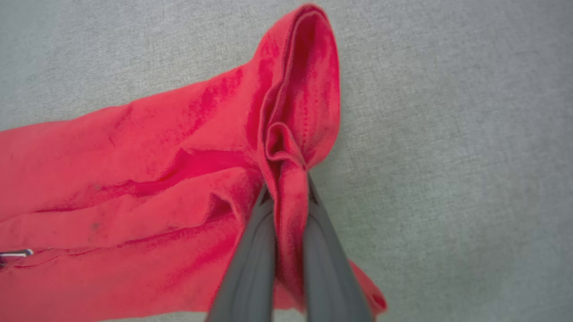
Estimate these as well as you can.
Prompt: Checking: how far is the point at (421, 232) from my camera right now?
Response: ~4.9 inches

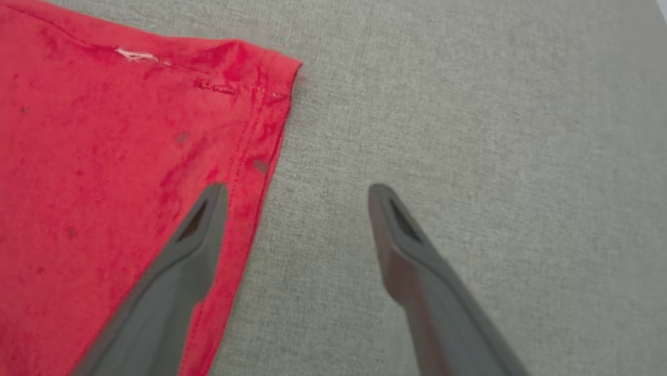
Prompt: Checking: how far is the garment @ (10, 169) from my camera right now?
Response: ~5.5 inches

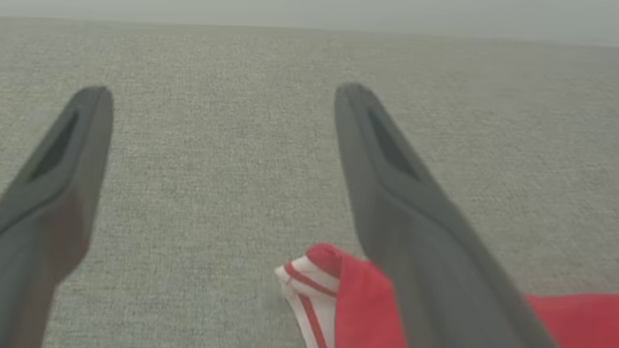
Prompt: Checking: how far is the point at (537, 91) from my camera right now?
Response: ~17.0 inches

